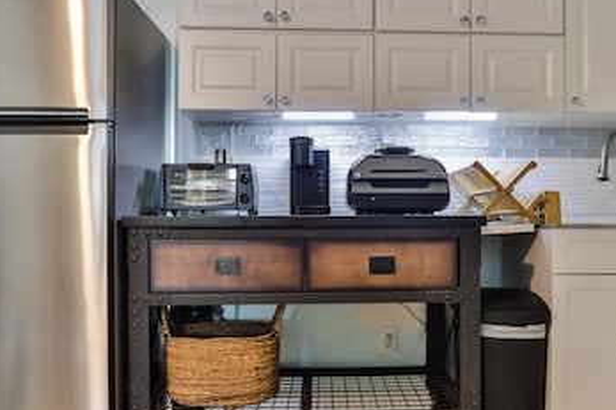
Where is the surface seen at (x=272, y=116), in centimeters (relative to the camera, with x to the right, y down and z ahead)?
(-15, -38, 240)

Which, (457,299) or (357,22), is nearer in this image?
(457,299)

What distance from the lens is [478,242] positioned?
1854mm

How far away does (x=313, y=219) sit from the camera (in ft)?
5.97

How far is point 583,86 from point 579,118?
0.62 feet

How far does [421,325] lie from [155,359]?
1206 mm

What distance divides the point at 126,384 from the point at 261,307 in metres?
0.83

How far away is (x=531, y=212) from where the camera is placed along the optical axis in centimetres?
222

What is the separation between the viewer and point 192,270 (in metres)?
1.84

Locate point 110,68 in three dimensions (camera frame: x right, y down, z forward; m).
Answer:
(-0.63, -0.44, 1.80)

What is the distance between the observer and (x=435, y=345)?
2421 mm

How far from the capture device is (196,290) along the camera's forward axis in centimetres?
184

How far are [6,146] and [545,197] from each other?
2.00 metres

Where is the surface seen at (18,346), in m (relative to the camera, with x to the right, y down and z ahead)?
(-0.90, 0.44, 1.75)

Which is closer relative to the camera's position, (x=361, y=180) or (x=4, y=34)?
(x=4, y=34)

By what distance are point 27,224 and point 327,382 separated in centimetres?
133

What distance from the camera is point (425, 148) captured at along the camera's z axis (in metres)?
2.54

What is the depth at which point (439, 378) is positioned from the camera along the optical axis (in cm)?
230

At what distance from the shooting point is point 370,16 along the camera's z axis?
7.27ft

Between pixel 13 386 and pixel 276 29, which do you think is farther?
pixel 276 29

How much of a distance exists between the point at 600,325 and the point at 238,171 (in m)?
1.42
